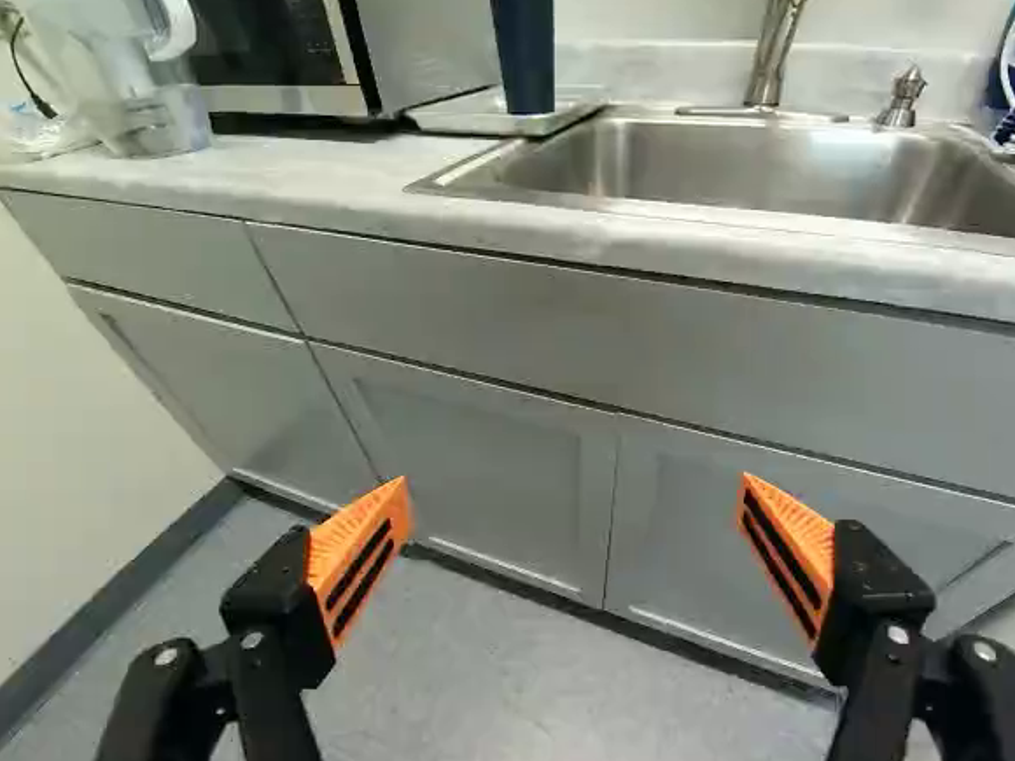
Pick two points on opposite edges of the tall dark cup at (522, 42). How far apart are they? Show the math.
Actual size ≈ 7.7 cm
Edges: (497, 43), (553, 41)
Size in pixels = √((553 - 497)² + (43 - 41)²) = 56 px
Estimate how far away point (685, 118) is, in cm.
68.6
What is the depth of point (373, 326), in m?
0.512
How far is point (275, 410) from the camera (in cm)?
76.8
